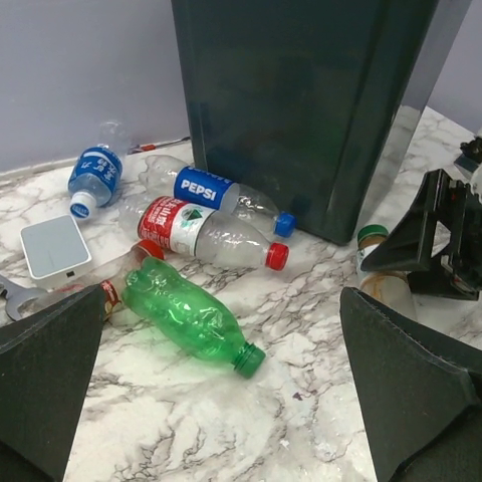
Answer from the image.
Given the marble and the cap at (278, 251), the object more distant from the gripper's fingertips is the cap.
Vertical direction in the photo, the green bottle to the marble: down.
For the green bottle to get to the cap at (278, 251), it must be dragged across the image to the right.
